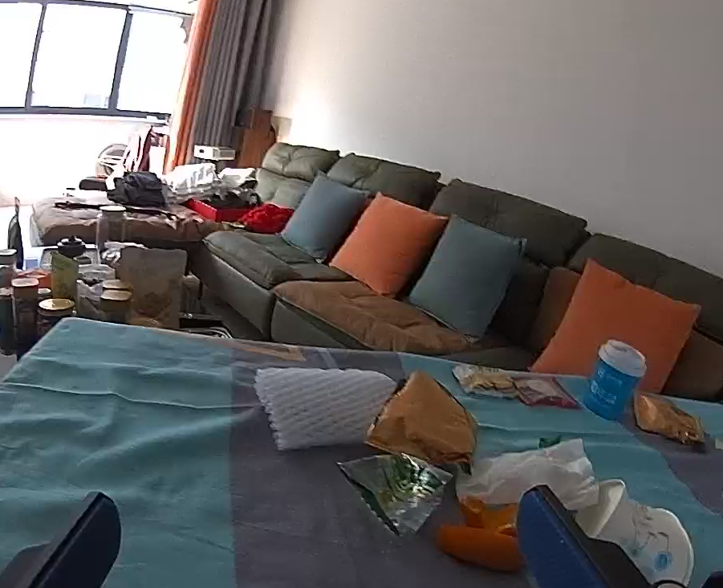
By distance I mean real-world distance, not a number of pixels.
[INFO] point x=720, y=310–point x=495, y=580 distance: 153 centimetres.
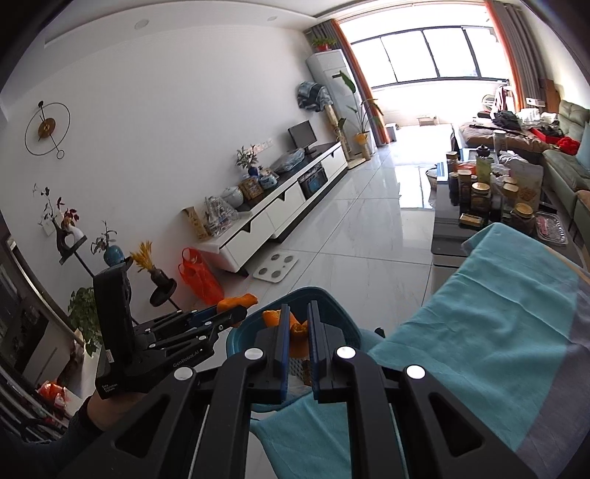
[INFO] point x=327, y=123–point x=166, y=219 distance: 255 centimetres.
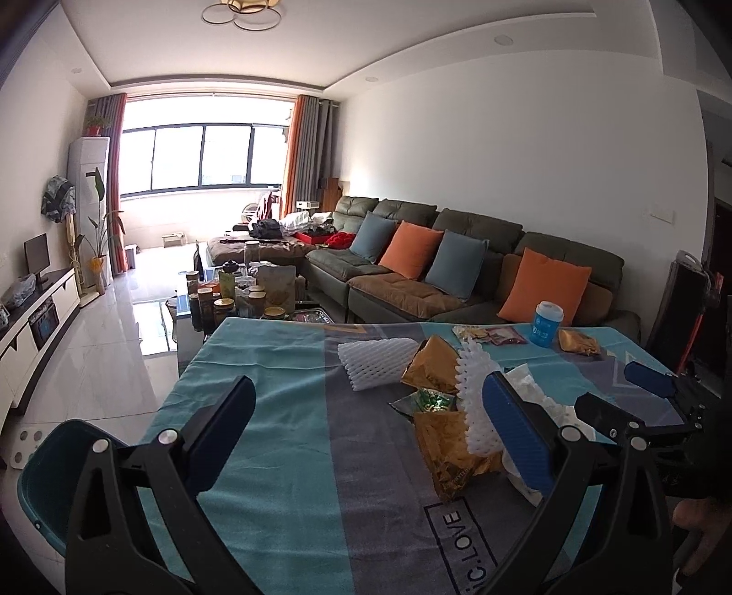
[INFO] point x=217, y=220–point x=260, y=175 distance: 113 centimetres.
